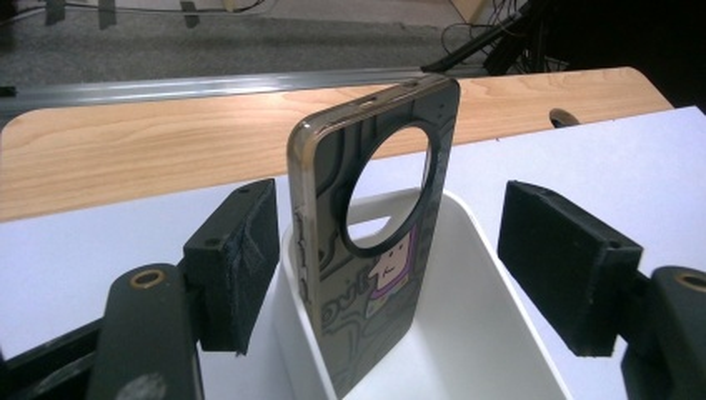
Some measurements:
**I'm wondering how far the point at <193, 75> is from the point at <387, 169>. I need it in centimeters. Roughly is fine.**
~110 cm

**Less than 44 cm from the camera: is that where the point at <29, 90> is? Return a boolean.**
false

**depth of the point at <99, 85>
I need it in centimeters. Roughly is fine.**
Its depth is about 103 cm.

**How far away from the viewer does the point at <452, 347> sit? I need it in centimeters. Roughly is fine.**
That's 21 cm.

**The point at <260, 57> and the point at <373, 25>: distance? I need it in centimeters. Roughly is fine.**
That's roughly 57 cm.

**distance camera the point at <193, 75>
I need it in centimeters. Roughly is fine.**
About 119 cm from the camera.

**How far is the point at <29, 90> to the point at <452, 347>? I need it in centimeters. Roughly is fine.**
126 cm or so.

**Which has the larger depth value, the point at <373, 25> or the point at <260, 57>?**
The point at <373, 25> lies farther out.

